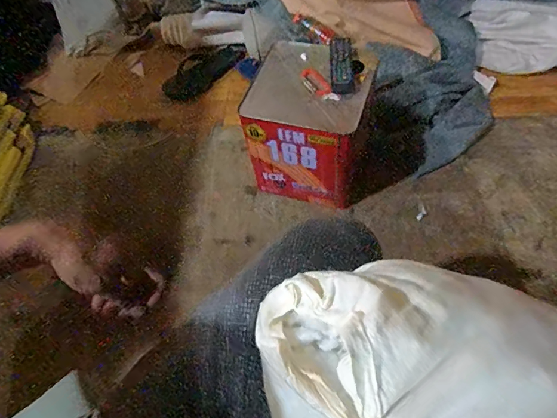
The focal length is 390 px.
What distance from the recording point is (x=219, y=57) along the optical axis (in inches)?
45.50

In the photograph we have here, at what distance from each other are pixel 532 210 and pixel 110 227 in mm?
976

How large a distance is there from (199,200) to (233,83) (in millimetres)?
380

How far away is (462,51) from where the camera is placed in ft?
3.435

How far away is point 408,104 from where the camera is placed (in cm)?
94.3

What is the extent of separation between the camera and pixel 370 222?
88.1 centimetres

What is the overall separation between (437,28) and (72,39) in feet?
3.812

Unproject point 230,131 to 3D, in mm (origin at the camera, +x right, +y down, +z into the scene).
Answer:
(-132, -213, 1078)

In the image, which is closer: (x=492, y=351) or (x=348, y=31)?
(x=492, y=351)

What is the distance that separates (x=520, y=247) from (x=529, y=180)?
0.580 ft

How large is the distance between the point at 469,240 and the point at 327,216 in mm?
305

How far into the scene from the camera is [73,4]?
52.38 inches

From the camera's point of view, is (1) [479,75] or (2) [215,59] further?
(2) [215,59]

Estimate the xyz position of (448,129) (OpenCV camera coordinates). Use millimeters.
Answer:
(408, -192, 937)

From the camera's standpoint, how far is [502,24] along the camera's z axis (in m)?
1.062

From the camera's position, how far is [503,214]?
834mm

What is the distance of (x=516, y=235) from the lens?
0.805 m

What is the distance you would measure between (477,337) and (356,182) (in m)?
0.669

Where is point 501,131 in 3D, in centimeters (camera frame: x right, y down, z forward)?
(53.0, -18.4, 92.6)

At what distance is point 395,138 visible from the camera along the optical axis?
93.3 centimetres

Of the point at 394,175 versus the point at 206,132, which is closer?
the point at 394,175

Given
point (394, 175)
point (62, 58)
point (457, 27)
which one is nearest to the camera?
point (394, 175)

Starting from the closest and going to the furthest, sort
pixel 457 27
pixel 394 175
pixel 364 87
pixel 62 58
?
pixel 364 87
pixel 394 175
pixel 457 27
pixel 62 58
